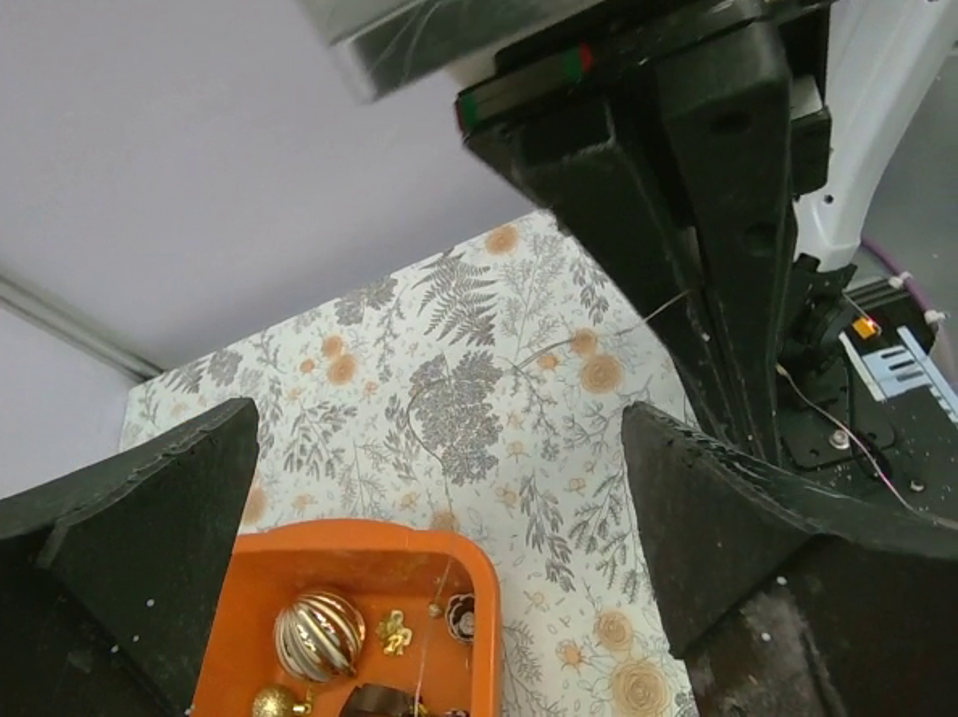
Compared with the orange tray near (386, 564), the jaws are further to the right in the image.
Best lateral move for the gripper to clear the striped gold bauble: right.
